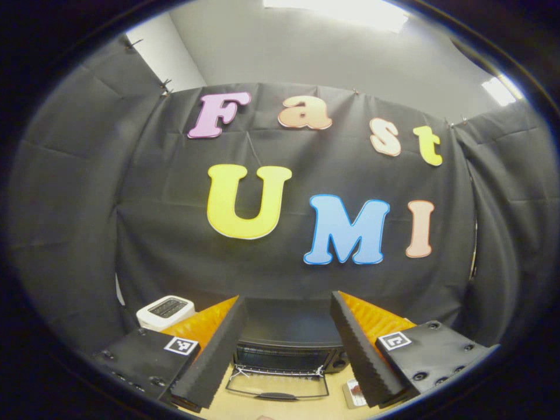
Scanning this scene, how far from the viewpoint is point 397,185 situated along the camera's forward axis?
751mm

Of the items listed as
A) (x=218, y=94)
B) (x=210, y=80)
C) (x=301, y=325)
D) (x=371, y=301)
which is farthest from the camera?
(x=210, y=80)

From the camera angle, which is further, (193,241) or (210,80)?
(210,80)

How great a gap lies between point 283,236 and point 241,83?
0.946 meters

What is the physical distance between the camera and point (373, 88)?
85.9 cm

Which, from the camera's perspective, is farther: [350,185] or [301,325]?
[350,185]

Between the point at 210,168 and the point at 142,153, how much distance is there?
47.1cm

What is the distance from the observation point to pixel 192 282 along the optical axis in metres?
0.700

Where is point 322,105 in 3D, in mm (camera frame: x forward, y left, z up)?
(767, -207, 581)

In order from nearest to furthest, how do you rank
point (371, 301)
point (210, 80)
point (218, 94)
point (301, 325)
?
point (301, 325) → point (371, 301) → point (218, 94) → point (210, 80)

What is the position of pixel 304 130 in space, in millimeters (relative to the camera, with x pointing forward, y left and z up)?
(768, -108, 408)

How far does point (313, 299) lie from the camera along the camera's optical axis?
0.691 m

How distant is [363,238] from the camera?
2.395 ft

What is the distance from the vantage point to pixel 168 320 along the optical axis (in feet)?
1.277

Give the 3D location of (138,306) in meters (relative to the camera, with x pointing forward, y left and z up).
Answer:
(0.695, 0.817, -0.618)

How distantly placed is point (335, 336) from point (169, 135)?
1.186m

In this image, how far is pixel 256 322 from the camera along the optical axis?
45.8cm

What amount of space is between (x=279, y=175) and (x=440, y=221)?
88.5cm

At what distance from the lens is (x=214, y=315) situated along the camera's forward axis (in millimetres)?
106

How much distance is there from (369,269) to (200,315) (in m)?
0.782

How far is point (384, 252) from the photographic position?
71.8 cm

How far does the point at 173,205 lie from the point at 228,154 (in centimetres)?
35.6

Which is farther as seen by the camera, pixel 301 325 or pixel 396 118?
pixel 396 118
